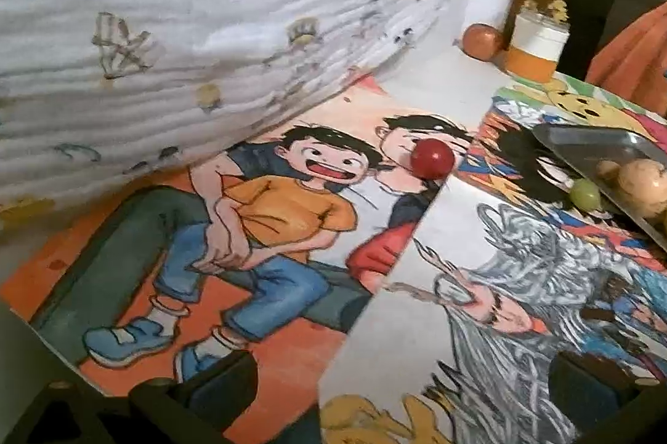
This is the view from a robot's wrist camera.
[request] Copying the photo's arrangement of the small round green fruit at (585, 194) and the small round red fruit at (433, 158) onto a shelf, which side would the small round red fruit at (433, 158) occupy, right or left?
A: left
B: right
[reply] A
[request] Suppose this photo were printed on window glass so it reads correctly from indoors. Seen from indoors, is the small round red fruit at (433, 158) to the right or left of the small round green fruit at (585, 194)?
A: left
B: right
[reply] A
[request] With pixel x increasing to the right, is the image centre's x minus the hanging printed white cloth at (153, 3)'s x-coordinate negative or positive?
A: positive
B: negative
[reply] A
